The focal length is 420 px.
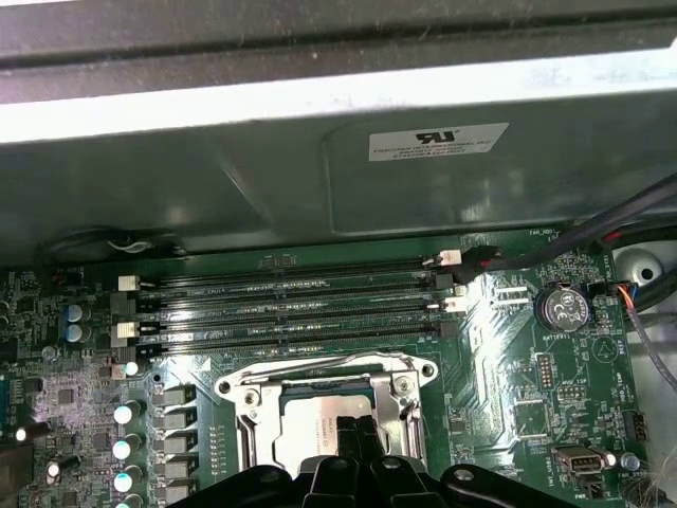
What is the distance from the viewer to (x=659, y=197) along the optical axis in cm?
11.2

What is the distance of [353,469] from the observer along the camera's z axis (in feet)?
0.348

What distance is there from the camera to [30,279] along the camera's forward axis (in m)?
0.202

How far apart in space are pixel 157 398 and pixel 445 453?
0.135 m

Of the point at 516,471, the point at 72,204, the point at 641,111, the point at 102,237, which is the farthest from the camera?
the point at 516,471

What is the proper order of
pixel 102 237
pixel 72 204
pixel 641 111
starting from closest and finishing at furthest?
pixel 641 111 < pixel 72 204 < pixel 102 237

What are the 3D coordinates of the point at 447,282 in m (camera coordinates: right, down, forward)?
(0.047, 0.010, 0.181)

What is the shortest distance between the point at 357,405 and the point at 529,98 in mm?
156

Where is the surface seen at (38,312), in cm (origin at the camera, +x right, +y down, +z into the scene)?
(-14.4, 2.6, 19.9)

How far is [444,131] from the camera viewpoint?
0.091 metres

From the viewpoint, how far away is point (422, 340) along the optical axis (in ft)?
0.642

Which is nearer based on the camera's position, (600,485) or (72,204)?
(72,204)

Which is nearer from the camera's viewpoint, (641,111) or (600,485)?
(641,111)

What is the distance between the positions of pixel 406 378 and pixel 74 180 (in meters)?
0.147

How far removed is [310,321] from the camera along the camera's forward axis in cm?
19.6

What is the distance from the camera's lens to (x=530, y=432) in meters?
0.190

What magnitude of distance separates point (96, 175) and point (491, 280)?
0.548ft

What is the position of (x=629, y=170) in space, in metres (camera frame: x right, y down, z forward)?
(0.091, -0.028, 0.129)

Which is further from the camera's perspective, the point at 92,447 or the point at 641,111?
the point at 92,447

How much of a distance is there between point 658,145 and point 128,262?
21.0 cm

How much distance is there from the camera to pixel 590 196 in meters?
0.160

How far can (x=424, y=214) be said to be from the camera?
6.72 inches

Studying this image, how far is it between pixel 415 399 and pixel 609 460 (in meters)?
0.085
